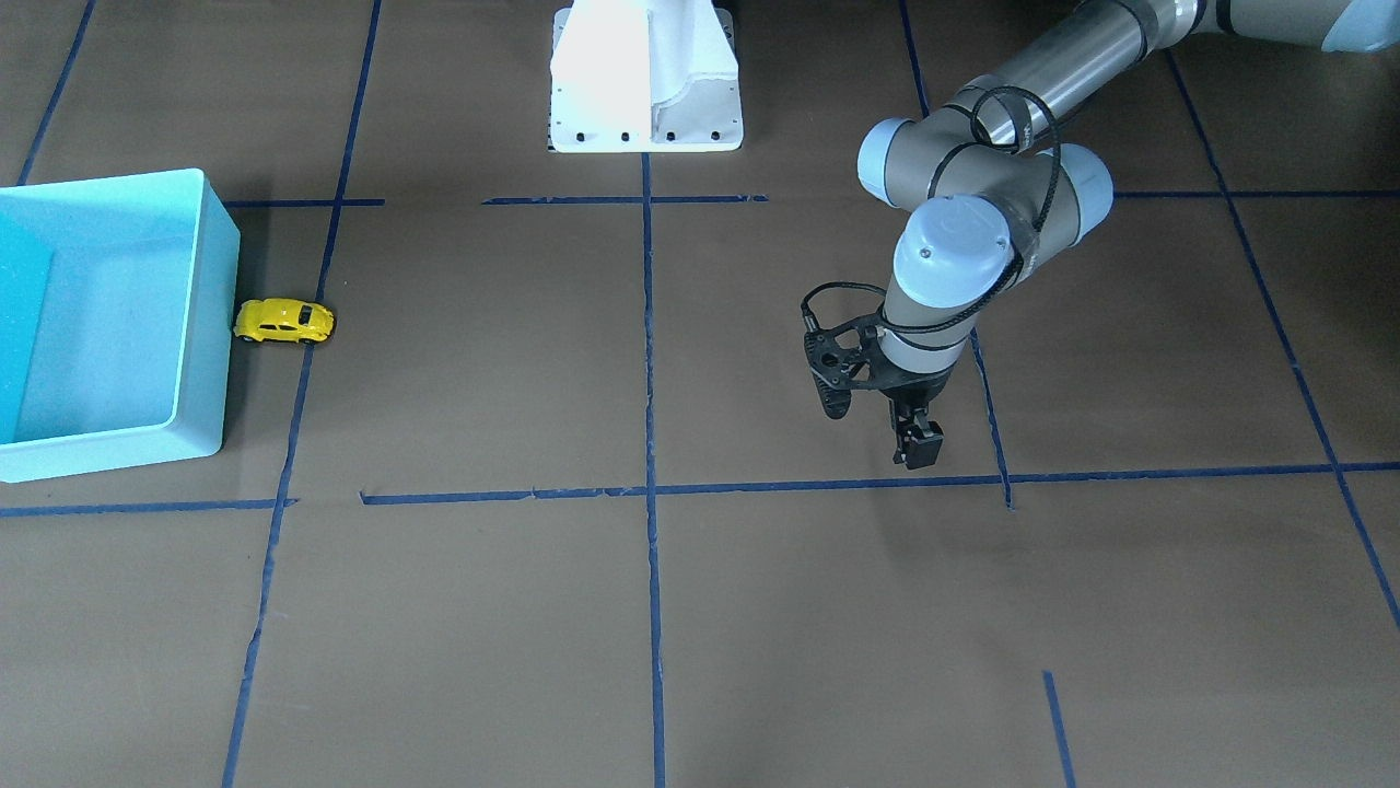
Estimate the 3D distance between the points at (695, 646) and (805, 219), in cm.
55.6
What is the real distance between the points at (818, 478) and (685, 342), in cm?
22.8
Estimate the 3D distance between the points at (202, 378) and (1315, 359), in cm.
130.1
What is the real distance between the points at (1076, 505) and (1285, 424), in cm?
29.5
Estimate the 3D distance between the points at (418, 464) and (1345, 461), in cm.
107.2
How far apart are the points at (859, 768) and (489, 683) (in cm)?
37.1
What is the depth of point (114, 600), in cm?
76.3
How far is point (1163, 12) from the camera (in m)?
0.719
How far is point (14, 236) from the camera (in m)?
0.867
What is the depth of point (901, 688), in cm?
75.8
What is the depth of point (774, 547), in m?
0.814
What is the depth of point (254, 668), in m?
0.745
